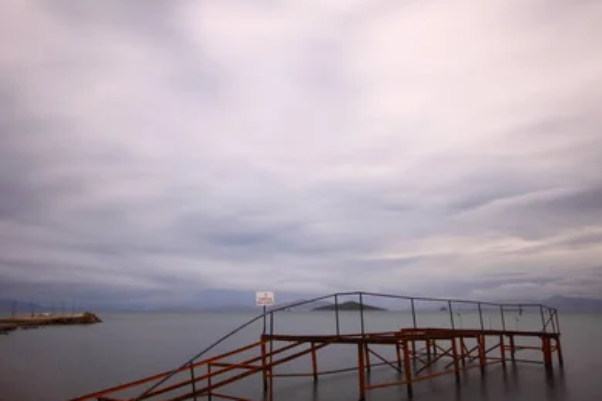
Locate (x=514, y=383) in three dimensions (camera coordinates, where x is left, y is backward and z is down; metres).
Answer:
(-13.62, -28.92, 11.88)

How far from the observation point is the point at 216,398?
20.5 meters

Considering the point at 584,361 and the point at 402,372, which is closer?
the point at 402,372

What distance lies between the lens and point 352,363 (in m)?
41.3

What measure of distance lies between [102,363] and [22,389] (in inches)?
650

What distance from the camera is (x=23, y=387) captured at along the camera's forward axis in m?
21.7

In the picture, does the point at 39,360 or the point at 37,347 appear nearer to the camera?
the point at 39,360

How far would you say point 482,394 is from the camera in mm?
24820

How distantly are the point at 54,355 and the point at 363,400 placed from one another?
113 ft

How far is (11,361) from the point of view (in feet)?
103

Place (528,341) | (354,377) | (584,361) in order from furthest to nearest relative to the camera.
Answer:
(528,341) > (584,361) > (354,377)

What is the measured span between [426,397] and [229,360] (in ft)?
68.1

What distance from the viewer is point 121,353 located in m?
45.5

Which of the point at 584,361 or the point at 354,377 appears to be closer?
the point at 354,377

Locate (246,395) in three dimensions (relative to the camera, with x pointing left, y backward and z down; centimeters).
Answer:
(303, -2255, 1051)

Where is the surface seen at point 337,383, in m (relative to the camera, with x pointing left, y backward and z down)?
(-2.14, -26.83, 11.46)

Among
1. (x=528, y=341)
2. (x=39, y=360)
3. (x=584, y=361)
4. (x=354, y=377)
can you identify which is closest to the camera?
(x=354, y=377)

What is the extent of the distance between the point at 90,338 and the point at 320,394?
192ft

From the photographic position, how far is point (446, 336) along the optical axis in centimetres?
2680

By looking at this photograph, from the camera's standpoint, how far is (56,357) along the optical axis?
126 feet

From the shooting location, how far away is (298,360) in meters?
40.3

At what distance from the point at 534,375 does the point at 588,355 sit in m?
25.3

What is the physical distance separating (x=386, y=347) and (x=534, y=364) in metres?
13.6
